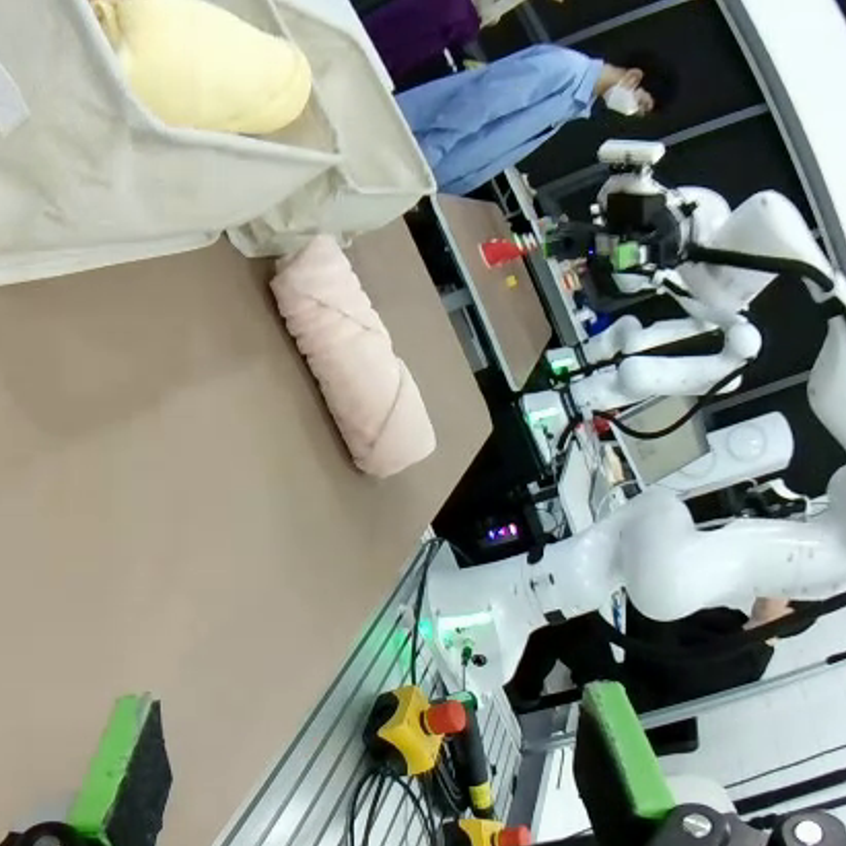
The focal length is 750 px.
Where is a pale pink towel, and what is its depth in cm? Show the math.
Pixel: (373, 398)
Endpoints: (300, 252), (406, 466)
Size in the image = √((406 − 300)² + (466 − 252)²) = 239 px
Real size ≈ 20.7 cm
Depth = focal length × real size ÷ size in the image = 750 × 20.7 ÷ 239 = 65.0 cm
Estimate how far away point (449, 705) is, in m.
0.820
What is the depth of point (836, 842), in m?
0.083
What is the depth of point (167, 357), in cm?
47.7
